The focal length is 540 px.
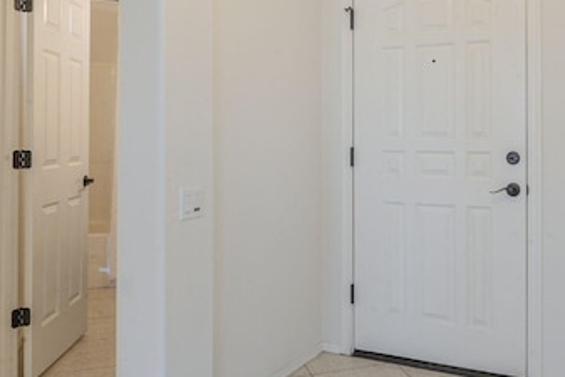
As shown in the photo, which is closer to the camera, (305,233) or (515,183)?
(515,183)

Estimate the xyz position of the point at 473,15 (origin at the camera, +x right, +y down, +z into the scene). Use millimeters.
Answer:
(963, -870, 2560)

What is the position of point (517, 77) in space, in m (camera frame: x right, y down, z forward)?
(1.14, -0.54, 2.47)

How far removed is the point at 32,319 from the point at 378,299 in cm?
173

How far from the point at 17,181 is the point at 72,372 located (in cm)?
103

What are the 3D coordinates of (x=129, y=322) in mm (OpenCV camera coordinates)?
(-533, 475, 2074)

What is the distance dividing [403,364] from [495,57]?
1.67m

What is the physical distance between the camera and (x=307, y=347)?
9.83ft

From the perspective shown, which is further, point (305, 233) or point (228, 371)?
point (305, 233)

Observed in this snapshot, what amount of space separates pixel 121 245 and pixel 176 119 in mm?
501

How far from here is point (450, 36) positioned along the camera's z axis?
2630mm

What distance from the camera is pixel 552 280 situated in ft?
8.00

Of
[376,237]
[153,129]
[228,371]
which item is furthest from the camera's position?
[376,237]

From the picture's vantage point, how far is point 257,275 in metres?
2.62

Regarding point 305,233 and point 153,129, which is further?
point 305,233

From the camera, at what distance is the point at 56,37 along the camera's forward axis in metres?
2.96

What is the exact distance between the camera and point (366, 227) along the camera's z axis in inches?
117

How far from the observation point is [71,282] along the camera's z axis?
3.32 metres

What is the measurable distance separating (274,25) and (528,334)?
195 centimetres

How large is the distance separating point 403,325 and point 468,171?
2.98ft

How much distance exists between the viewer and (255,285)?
2.61 m

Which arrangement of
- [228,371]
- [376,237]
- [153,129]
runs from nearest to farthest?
[153,129] → [228,371] → [376,237]

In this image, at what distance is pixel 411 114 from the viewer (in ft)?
9.10
